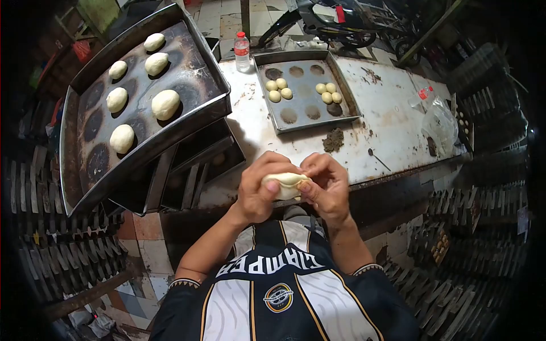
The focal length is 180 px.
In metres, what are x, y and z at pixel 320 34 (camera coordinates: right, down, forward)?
(0.637, -1.833, 1.736)

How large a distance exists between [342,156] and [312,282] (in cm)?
60.2

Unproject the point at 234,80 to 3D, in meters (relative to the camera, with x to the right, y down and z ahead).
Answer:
(-0.179, -0.426, 0.721)

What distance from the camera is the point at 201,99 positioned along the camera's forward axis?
0.885ft

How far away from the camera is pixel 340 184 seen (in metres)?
0.271

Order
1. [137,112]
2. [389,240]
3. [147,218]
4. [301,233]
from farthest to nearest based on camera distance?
1. [389,240]
2. [147,218]
3. [301,233]
4. [137,112]

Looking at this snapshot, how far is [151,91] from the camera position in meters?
0.262

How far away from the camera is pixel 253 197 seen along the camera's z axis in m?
0.259

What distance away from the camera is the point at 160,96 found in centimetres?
23.2

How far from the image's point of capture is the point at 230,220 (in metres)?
0.309

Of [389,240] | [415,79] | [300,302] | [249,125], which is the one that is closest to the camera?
[300,302]

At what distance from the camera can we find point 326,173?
0.949 ft

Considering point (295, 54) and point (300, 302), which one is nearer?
point (300, 302)

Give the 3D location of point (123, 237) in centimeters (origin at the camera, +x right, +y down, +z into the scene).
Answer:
(-186.2, 82.5, 145.8)

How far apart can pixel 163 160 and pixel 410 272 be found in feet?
6.446

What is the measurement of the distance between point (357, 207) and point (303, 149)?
135.2cm

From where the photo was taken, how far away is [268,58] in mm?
715

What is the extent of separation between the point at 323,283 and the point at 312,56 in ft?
3.212

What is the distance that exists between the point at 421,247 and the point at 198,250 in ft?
7.457

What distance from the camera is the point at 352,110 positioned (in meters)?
0.754

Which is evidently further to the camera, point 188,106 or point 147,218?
point 147,218

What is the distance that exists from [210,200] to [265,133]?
350 millimetres

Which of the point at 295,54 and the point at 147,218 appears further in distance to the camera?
the point at 147,218
